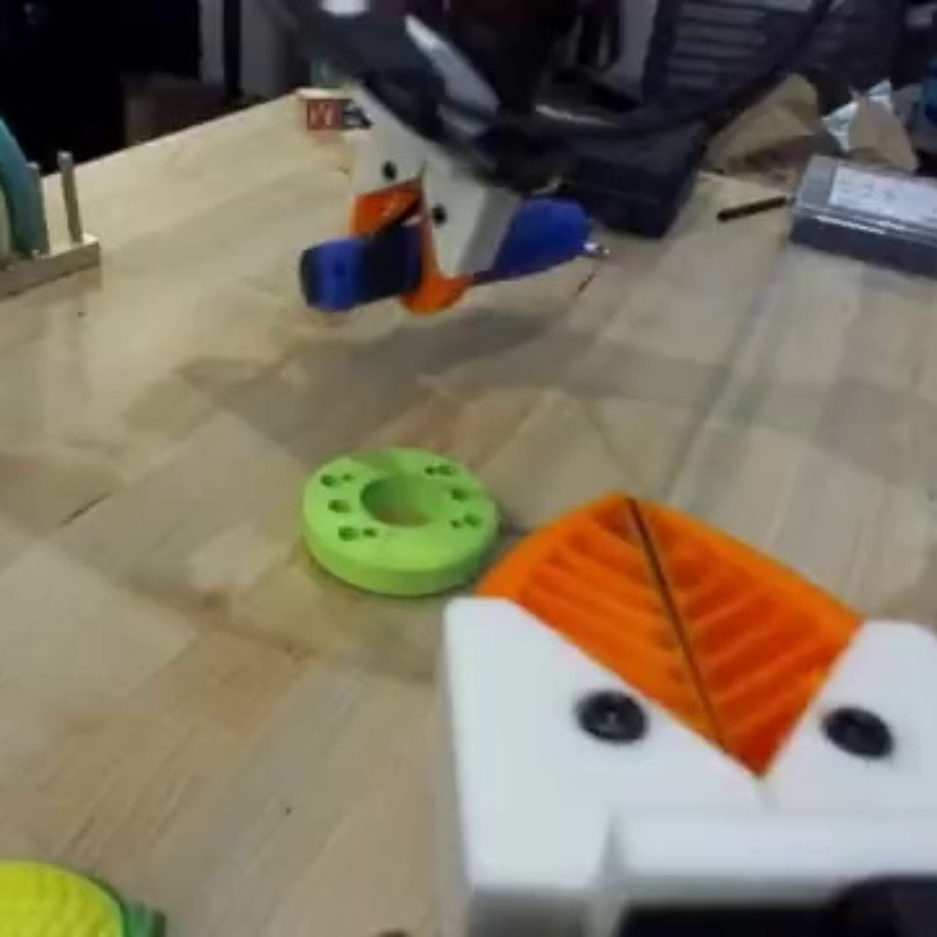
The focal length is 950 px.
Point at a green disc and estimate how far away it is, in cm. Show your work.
Pixel: (396, 506)
Edges: (303, 521), (498, 521)
Span in the image = 498 - 303 = 195 px
Real span ≈ 8.7 cm
Distance from the camera = focal length × real span / span in the image = 950 × 8.7 / 195 = 42.4 cm
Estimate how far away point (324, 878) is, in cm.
30.2
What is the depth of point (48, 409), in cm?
49.5
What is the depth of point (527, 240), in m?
0.543
